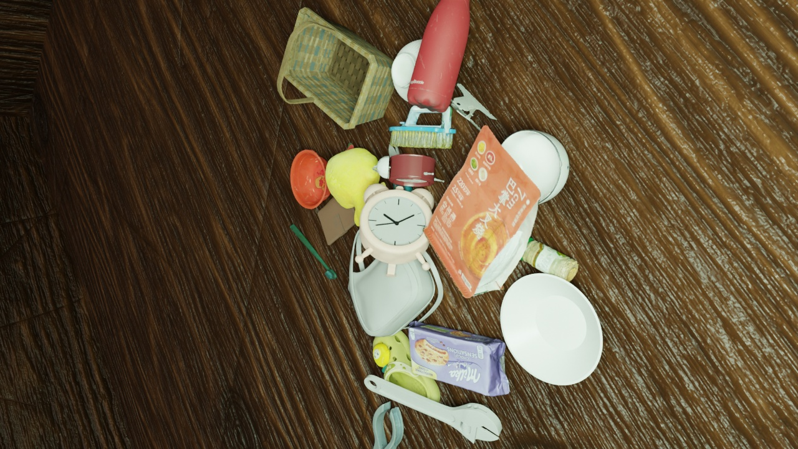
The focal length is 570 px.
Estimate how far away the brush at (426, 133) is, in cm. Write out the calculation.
Edges: (388, 128), (455, 130)
Real size across the view ≈ 12.0 cm
Apparent size = √((455 - 388)² + (130 - 128)²) = 67 px
Depth = focal length × real size / apparent size = 570 × 12.0 / 67 = 102.1 cm
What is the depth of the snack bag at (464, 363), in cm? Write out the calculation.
Edges: (410, 348), (504, 370)
Real size across the view ≈ 17.4 cm
Apparent size = √((504 - 410)² + (370 - 348)²) = 97 px
Depth = focal length × real size / apparent size = 570 × 17.4 / 97 = 102.2 cm
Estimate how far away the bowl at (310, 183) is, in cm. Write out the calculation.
Edges: (306, 149), (312, 209)
Real size across the view ≈ 13.4 cm
Apparent size = √((312 - 306)² + (209 - 149)²) = 60 px
Depth = focal length × real size / apparent size = 570 × 13.4 / 60 = 127.3 cm
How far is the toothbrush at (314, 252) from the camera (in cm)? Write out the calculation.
Edges: (290, 225), (334, 279)
Real size across the view ≈ 16.1 cm
Apparent size = √((334 - 290)² + (279 - 225)²) = 70 px
Depth = focal length × real size / apparent size = 570 × 16.1 / 70 = 131.1 cm
